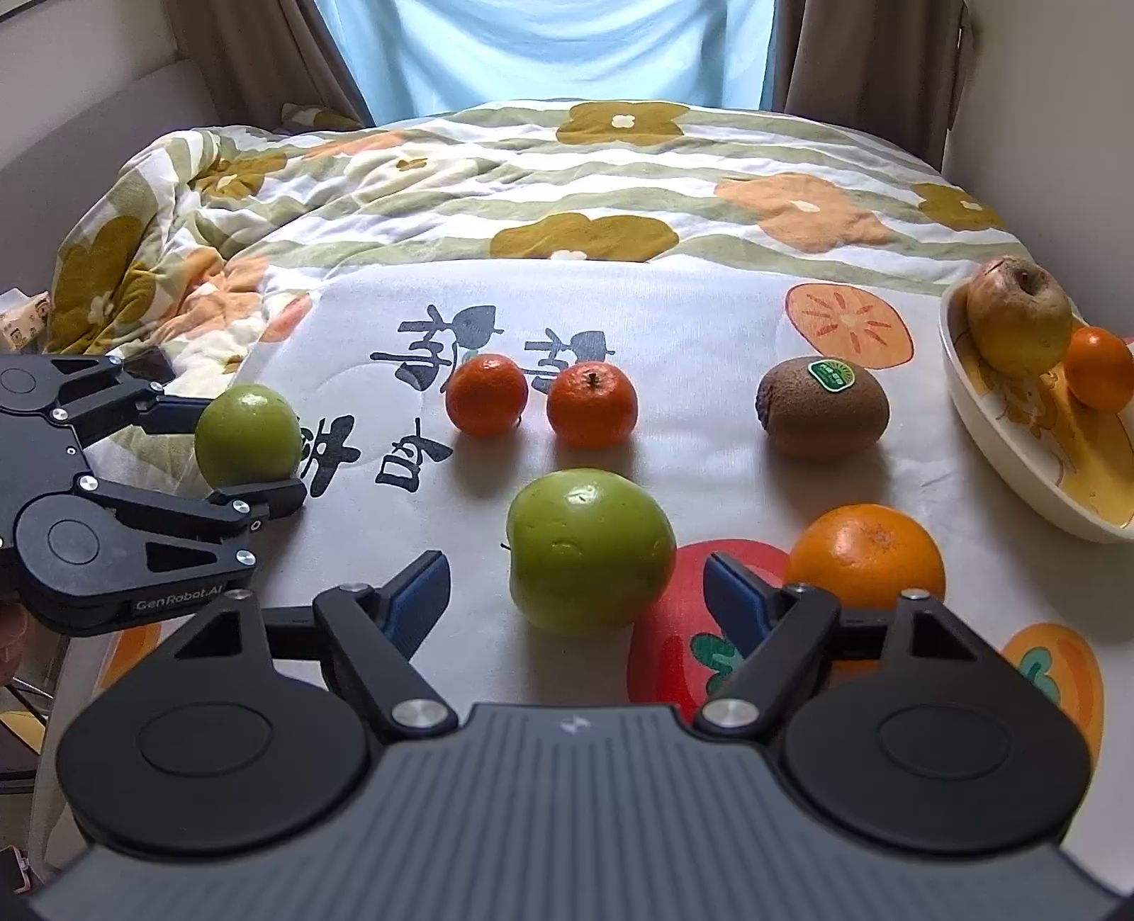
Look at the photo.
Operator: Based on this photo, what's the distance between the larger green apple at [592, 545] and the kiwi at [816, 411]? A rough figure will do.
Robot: 5 inches.
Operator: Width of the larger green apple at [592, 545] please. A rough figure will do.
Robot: 2 inches.
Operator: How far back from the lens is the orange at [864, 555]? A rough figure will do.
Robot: 6 inches.
